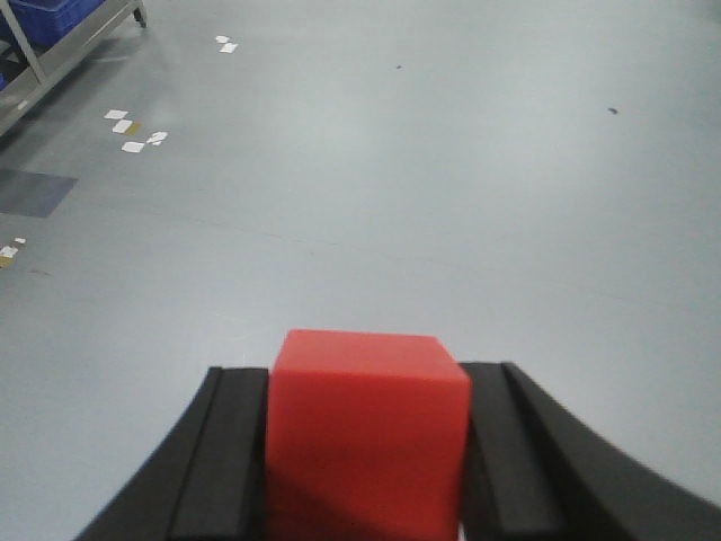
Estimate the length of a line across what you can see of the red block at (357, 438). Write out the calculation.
Real size ≈ 3.4 cm
Edge pixels: (267, 434), (464, 443)
Apparent size = √((464 - 267)² + (443 - 434)²) = 197 px
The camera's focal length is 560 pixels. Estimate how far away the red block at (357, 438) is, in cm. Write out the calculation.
Distance = focal length · real size / apparent size = 560 · 3.4 / 197 = 9.7 cm
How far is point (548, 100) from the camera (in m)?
1.841
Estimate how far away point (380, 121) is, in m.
1.635
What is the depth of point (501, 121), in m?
1.659
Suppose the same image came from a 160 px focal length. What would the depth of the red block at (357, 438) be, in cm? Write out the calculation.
Distance = focal length · real size / apparent size = 160 · 3.4 / 197 = 2.8 cm
